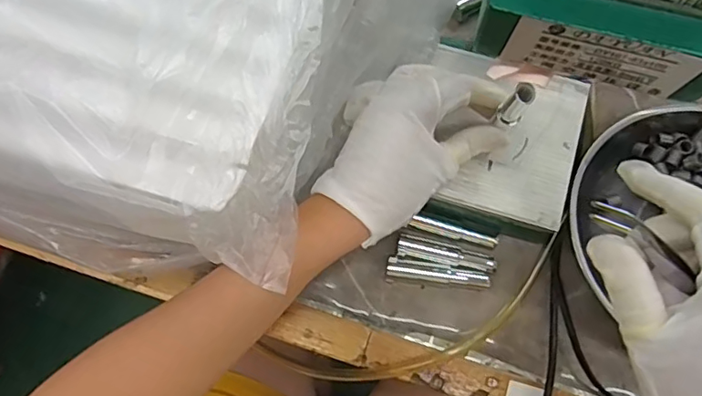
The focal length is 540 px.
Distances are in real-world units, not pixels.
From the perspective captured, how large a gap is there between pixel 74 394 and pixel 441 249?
268 millimetres

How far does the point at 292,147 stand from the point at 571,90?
0.818 ft

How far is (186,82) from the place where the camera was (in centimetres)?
26.8

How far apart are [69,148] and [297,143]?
11.0cm

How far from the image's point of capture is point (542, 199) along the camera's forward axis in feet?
1.29

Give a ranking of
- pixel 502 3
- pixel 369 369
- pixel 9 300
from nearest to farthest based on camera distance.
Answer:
pixel 502 3 → pixel 369 369 → pixel 9 300

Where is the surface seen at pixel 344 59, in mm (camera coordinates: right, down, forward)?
(-4, -90, 352)

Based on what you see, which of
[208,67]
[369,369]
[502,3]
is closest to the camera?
[502,3]

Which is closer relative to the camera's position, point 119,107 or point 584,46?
point 584,46

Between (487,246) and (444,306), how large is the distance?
0.189 ft

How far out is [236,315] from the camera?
1.126 feet

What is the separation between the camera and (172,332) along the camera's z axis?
338 mm

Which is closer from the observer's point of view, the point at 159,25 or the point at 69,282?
the point at 159,25

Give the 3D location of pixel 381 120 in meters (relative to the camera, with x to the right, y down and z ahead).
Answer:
(0.020, -0.049, 0.346)

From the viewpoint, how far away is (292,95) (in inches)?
10.73

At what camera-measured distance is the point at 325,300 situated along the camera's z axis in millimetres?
427

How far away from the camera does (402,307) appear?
0.42m

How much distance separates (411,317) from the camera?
1.380 ft

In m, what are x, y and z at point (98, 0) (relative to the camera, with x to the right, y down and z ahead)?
(-0.133, -0.104, 0.285)

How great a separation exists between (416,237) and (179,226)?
0.693 feet

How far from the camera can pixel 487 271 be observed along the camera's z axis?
0.43 meters

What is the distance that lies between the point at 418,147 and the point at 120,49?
0.18m
